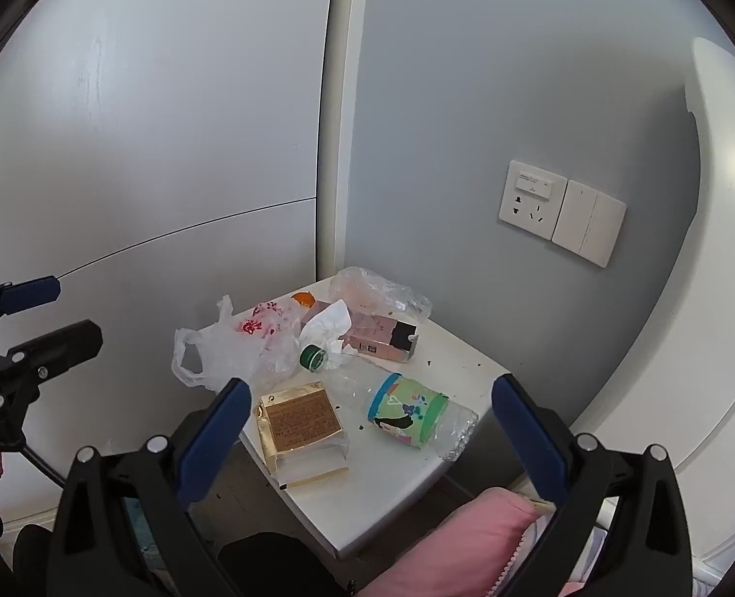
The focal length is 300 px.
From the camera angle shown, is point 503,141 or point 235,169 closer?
point 503,141

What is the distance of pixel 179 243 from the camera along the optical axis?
467mm

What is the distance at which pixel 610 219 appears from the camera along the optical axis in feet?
0.879

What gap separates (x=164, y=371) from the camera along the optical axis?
0.523 meters

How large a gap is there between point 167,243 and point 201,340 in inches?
9.61

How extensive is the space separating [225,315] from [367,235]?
346 mm

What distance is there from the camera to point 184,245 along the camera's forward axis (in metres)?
0.479

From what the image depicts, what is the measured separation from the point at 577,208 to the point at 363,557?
2.839 ft

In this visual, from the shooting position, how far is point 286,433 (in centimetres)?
28.5

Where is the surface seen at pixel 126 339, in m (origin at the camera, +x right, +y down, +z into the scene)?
(-0.450, 0.075, 0.421)

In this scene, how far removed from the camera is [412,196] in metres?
0.505

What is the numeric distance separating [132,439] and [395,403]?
2.069 ft

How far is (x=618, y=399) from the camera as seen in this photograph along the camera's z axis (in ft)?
0.626

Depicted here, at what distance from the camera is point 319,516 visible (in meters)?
0.237

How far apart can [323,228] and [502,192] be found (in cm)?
42.0

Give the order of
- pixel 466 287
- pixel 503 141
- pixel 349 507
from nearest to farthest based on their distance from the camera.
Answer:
pixel 349 507 < pixel 503 141 < pixel 466 287

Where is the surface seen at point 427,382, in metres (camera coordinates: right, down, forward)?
(0.082, 0.116, 0.396)

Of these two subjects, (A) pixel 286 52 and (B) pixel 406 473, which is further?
(A) pixel 286 52

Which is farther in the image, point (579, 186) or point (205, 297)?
point (205, 297)

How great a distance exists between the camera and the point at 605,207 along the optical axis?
269mm

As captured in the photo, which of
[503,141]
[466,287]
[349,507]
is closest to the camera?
[349,507]

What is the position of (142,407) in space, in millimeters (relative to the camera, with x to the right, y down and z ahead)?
(-495, 239, 486)

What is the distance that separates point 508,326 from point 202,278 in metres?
0.578
